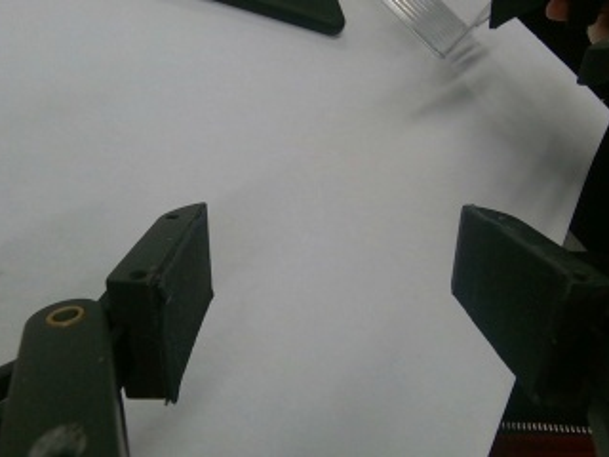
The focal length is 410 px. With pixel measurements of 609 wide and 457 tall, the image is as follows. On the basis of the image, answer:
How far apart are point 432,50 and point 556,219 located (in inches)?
6.76

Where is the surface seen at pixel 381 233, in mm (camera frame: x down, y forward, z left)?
(3, 226, -41)

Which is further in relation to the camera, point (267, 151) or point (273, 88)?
point (273, 88)

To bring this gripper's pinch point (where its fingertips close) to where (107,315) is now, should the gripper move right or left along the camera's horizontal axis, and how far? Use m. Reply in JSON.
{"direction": "left", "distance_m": 0.040}

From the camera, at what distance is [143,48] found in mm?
207

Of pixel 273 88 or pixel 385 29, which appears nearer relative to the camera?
pixel 273 88

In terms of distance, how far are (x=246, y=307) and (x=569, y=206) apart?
30.1 cm

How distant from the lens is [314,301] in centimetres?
18.5

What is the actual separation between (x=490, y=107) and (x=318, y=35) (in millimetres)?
167

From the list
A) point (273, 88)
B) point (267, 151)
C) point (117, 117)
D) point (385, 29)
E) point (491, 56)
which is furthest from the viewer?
point (491, 56)

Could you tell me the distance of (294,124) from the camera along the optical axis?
0.232 meters

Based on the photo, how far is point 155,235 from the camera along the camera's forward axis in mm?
84

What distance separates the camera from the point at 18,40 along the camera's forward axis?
0.573 ft

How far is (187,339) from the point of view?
8.4 centimetres

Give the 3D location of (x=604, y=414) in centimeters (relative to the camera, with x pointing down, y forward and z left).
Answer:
(3.0, 6.8, -4.9)

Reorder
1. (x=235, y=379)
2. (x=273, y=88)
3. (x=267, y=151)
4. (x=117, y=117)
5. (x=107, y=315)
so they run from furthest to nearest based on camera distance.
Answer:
(x=273, y=88)
(x=267, y=151)
(x=117, y=117)
(x=235, y=379)
(x=107, y=315)

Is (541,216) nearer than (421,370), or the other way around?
(421,370)

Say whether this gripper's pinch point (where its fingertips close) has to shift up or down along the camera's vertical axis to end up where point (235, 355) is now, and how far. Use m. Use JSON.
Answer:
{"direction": "down", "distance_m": 0.046}

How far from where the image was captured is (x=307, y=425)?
0.158 m

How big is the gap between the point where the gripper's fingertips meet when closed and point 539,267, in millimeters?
51

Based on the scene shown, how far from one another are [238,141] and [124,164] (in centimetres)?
5.8

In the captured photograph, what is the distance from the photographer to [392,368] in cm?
18.8

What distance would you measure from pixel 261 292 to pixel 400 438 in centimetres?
8.4

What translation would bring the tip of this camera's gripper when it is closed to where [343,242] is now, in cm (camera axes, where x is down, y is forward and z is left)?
(0.5, 9.7, -1.3)

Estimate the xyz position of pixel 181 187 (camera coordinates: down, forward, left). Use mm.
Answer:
(-18, 180, 54)

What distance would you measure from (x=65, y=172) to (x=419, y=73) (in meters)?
0.269

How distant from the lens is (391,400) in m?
0.180
